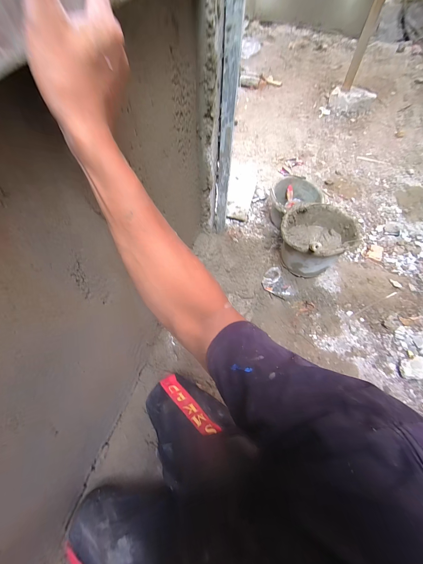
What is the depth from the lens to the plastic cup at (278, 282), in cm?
96.9
